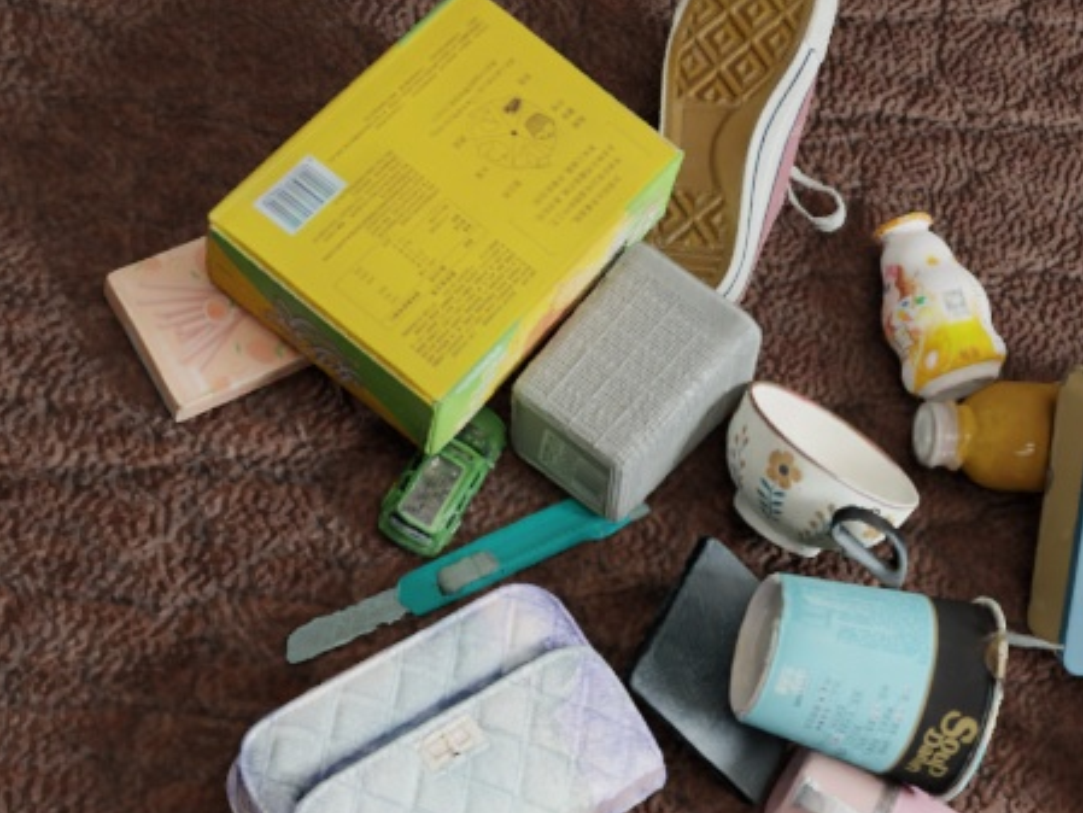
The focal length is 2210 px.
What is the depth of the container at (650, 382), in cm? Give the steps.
Edges: (716, 291), (554, 483)
Actual size ≈ 13.6 cm
Size in pixels = √((716 - 554)² + (483 - 291)²) = 251 px
Depth = focal length × actual size / size in pixels = 2210 × 13.6 / 251 = 119.7 cm
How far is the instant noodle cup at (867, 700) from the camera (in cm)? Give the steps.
Edges: (733, 653), (1000, 707)
Actual size ≈ 14.1 cm
Size in pixels = √((1000 - 733)² + (707 - 653)²) = 272 px
Depth = focal length × actual size / size in pixels = 2210 × 14.1 / 272 = 114.6 cm
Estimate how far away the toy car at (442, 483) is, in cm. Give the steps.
Edges: (486, 406), (402, 550)
Actual size ≈ 8.9 cm
Size in pixels = √((486 - 402)² + (550 - 406)²) = 167 px
Depth = focal length × actual size / size in pixels = 2210 × 8.9 / 167 = 117.8 cm
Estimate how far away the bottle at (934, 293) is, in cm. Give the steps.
Edges: (898, 215), (965, 394)
Actual size ≈ 11.2 cm
Size in pixels = √((965 - 898)² + (394 - 215)²) = 191 px
Depth = focal length × actual size / size in pixels = 2210 × 11.2 / 191 = 129.6 cm
